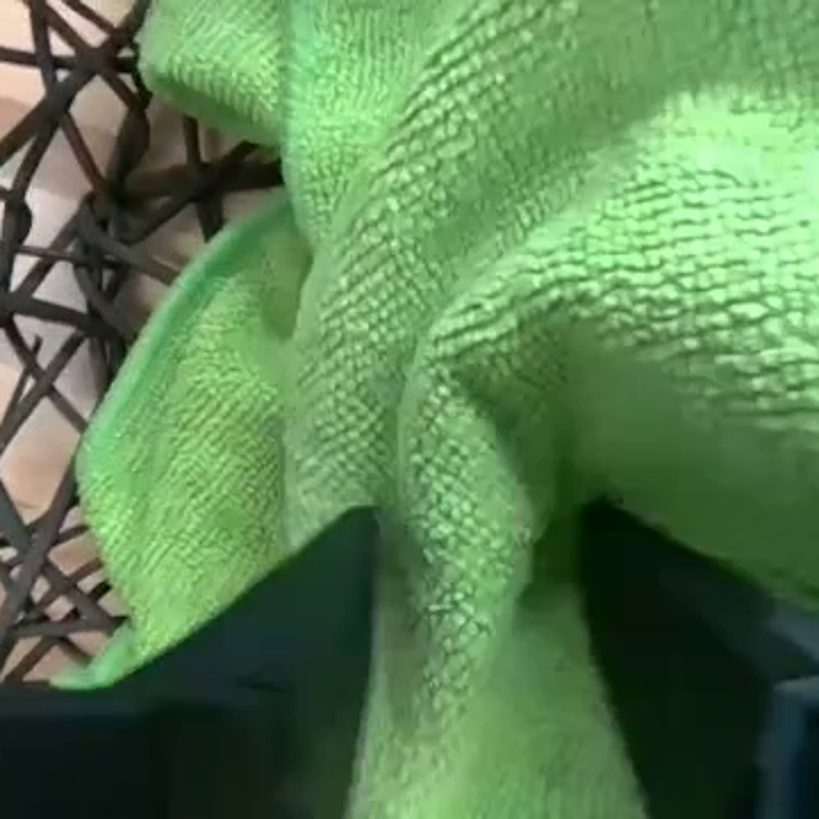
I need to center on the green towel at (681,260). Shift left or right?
I'd say right.
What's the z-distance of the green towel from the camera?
Roughly 0.071 metres.
